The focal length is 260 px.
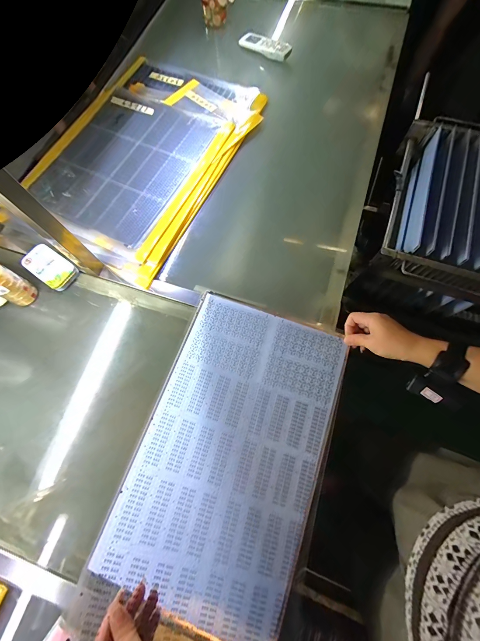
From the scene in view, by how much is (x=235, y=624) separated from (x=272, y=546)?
3.83 inches

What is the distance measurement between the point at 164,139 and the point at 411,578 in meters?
0.95

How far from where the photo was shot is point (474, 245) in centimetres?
52.5

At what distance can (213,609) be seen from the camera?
0.36 m

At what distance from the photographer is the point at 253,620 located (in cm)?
36.3

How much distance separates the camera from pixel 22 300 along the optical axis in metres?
0.53

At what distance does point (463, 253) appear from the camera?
51.4cm

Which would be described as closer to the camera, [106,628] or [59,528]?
[106,628]

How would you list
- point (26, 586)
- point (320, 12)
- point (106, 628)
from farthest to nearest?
1. point (320, 12)
2. point (26, 586)
3. point (106, 628)

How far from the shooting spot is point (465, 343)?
2.458 ft

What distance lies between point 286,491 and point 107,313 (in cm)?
46.8

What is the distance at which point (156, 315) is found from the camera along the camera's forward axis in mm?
536

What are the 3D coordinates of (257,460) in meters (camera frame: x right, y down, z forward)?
(0.029, 0.233, 0.440)

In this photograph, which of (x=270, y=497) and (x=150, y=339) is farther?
(x=150, y=339)

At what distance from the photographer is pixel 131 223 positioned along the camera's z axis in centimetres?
59.0

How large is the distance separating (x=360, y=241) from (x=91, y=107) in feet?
2.58

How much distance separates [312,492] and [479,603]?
21.2cm

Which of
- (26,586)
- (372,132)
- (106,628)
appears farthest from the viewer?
(372,132)

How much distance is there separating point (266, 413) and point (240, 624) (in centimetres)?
27.3

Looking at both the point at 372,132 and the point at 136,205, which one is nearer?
the point at 136,205

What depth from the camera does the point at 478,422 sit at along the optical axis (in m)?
0.42

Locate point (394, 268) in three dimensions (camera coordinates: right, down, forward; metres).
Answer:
(0.333, -0.113, 0.571)

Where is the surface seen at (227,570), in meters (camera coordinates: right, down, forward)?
(-0.018, 0.356, 0.377)
